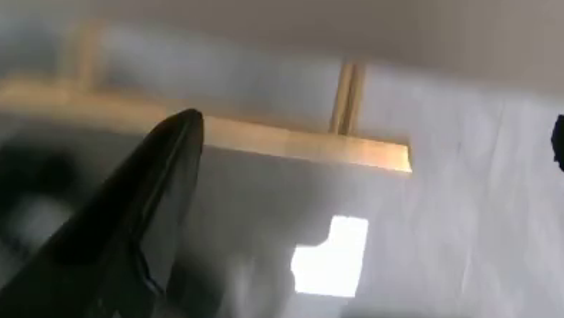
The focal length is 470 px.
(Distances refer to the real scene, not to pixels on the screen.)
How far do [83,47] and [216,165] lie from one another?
0.09 metres

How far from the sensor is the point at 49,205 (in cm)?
26.3

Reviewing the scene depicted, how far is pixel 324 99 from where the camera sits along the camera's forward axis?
0.26 m

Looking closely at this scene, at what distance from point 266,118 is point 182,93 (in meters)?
0.05

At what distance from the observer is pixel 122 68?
0.838 ft

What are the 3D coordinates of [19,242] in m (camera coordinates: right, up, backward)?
(-0.135, -0.043, -0.265)

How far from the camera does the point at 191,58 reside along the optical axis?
0.838ft

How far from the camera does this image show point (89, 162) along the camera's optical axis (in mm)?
261

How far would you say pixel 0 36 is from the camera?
250 millimetres

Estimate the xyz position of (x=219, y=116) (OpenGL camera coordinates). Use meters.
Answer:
(-0.033, 0.023, -0.259)

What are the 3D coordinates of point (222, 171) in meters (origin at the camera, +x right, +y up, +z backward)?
(-0.032, -0.007, -0.267)

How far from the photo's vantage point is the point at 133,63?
255 millimetres

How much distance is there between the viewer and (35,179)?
0.856 ft

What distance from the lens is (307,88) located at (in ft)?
0.84
